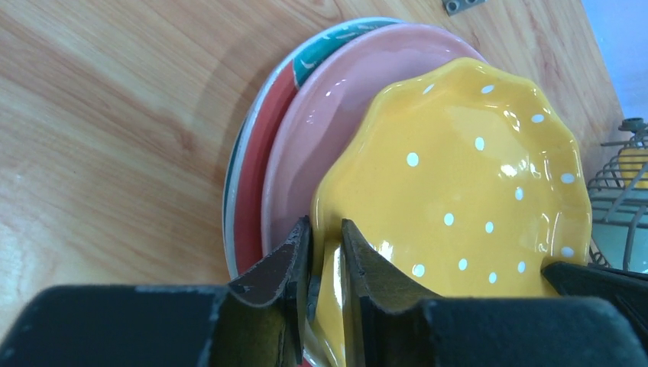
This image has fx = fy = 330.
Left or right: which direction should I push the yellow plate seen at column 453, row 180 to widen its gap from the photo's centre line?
right
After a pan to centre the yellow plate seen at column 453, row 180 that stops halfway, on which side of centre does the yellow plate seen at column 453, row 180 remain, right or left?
right
